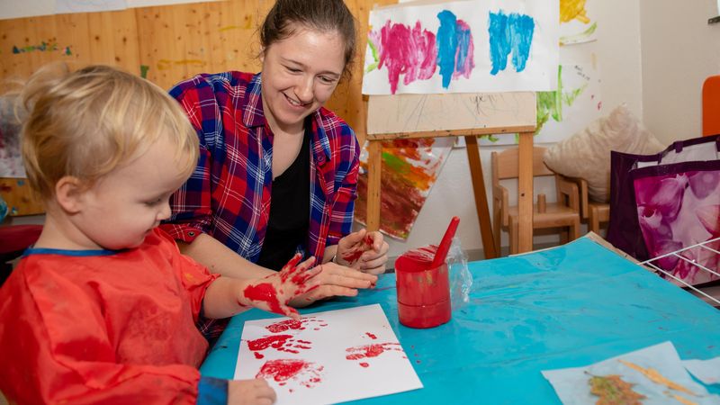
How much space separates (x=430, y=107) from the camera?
211cm

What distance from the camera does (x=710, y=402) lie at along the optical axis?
71 cm

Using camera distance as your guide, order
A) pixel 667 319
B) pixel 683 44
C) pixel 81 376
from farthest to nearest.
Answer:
pixel 683 44 > pixel 667 319 > pixel 81 376

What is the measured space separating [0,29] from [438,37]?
229 cm

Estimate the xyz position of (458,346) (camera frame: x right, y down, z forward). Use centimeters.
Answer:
(17, 25, 91)

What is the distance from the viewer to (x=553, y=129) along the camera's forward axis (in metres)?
2.89

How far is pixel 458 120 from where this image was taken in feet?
6.78

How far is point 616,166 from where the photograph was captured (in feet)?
6.04

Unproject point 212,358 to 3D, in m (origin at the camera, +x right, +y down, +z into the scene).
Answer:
(-0.26, 0.27, 0.93)

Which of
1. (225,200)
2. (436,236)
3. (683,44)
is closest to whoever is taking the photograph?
(225,200)

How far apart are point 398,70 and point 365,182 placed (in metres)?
0.84

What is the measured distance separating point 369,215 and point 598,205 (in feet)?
4.05

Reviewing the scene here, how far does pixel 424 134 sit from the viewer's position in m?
2.07

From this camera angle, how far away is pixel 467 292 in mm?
1133

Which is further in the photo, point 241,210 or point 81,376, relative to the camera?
point 241,210

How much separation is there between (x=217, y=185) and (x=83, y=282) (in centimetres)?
62

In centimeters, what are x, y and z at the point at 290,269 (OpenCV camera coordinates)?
(-12, 12, 93)

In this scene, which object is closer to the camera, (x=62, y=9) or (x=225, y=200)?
(x=225, y=200)

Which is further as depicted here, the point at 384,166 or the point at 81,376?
the point at 384,166

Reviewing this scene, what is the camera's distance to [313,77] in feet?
4.17

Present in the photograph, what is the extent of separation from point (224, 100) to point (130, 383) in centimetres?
83

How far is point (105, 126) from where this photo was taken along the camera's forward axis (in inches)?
27.8

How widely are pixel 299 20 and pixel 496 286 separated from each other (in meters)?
0.76
